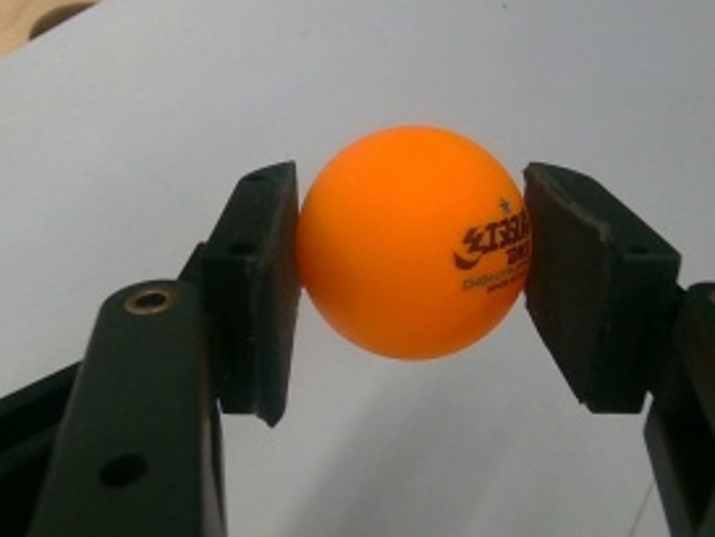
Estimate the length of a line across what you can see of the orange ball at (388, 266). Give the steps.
Real span ≈ 3.9 cm
Opposite edges: (331, 324), (494, 161)
Span in pixels = √((494 − 331)² + (324 − 161)²) = 231 px
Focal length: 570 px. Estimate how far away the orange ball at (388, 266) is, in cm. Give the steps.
Depth = focal length × real span / span in pixels = 570 × 3.9 / 231 = 9.6 cm
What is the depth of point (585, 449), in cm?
17.3
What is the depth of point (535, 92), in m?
0.26
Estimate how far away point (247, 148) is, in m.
0.23
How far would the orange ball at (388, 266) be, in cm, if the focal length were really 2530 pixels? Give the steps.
Depth = focal length × real span / span in pixels = 2530 × 3.9 / 231 = 42.7 cm
